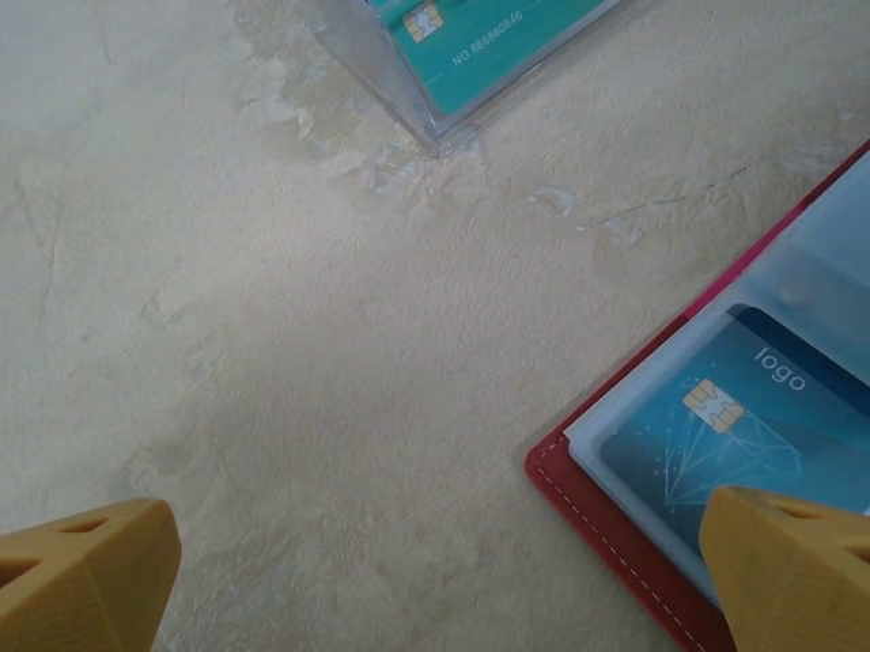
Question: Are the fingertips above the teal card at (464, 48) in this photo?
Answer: no

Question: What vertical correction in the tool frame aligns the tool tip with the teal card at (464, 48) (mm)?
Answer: 77 up

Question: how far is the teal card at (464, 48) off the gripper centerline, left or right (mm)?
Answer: 9 right

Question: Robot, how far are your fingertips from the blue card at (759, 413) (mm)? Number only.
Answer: 78

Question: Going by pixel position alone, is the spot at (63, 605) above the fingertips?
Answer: no

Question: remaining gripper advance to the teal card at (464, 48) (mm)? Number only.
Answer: 121

